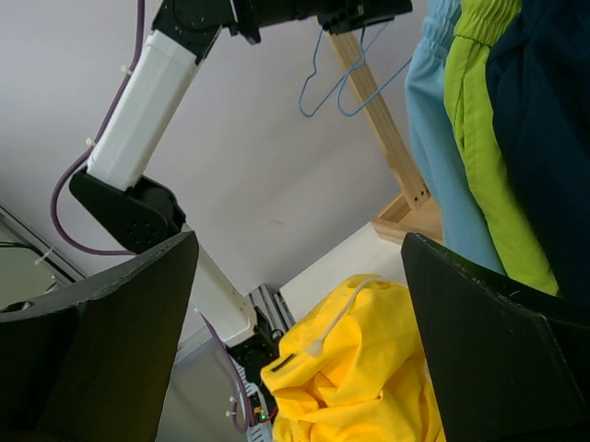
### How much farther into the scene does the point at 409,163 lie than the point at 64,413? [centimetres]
~67.7 centimeters

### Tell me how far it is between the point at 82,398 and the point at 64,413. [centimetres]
~0.5 centimeters

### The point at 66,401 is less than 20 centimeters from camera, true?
yes

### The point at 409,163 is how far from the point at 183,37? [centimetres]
~52.4 centimeters

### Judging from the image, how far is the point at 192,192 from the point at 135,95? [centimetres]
~46.2 centimeters

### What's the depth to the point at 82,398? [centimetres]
~7.8 centimeters

